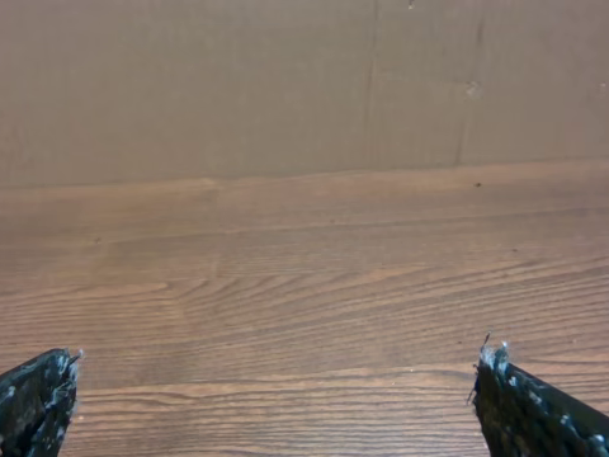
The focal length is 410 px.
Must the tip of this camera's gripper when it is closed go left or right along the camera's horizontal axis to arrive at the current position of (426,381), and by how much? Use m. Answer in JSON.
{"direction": "right", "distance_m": 0.093}

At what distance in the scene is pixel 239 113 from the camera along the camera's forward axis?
1.888 feet

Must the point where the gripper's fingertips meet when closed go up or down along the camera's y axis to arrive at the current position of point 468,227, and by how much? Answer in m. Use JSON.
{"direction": "up", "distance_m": 0.035}

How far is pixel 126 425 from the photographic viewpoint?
0.864 ft

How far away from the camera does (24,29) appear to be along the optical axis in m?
0.494

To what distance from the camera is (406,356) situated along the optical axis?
1.040 feet

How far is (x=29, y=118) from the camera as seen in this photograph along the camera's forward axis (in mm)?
546

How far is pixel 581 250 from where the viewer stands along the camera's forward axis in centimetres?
44.1

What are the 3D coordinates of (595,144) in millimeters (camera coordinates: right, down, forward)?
(450, -131, 658)

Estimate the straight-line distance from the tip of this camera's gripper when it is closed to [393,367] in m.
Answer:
0.234

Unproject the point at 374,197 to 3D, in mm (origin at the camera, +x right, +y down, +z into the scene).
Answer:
(92, -41, 550)

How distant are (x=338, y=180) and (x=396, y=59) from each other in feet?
0.594

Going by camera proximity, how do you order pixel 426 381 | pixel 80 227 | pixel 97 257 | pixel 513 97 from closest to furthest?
pixel 426 381, pixel 97 257, pixel 80 227, pixel 513 97

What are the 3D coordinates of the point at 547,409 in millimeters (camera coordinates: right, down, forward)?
(42, 32, 73)

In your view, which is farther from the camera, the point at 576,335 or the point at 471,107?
the point at 471,107

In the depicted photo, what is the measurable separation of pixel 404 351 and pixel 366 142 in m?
0.369

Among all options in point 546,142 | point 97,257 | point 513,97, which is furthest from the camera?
point 546,142

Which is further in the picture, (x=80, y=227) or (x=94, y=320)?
(x=80, y=227)

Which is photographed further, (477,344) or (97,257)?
(97,257)

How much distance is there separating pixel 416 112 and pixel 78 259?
0.484 metres

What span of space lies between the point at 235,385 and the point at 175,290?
12.9 cm

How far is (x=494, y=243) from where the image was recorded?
0.454 m

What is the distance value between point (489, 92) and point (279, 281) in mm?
429

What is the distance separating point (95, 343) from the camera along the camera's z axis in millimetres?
325

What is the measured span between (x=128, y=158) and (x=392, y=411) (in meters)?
0.497

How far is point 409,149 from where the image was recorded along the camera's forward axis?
62.9cm

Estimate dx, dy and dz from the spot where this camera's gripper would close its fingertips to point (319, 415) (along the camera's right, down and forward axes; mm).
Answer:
(16, 90, 177)
